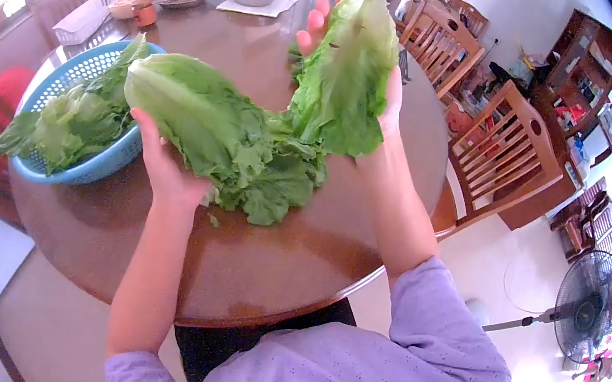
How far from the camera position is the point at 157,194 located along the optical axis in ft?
0.826

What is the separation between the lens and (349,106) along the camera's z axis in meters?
0.242

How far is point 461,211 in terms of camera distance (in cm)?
92.7

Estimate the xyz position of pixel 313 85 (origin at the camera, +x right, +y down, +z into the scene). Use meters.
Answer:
(0.010, -0.100, 0.236)

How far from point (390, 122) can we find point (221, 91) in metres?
0.178

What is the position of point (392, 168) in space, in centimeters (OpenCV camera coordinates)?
(9.5, -2.4, 27.3)

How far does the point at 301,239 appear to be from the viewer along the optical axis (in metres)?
0.390

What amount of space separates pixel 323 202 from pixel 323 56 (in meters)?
0.226

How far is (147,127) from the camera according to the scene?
22.5 cm

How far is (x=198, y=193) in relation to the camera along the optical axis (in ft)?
0.941

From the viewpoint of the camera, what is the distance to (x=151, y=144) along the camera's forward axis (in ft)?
0.765

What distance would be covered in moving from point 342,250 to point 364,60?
0.914 feet

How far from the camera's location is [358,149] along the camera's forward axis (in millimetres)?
249

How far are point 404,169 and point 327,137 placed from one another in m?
0.101

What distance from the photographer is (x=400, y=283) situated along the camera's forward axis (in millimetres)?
317

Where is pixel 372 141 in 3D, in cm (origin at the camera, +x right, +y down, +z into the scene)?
(6.5, -4.7, 24.5)
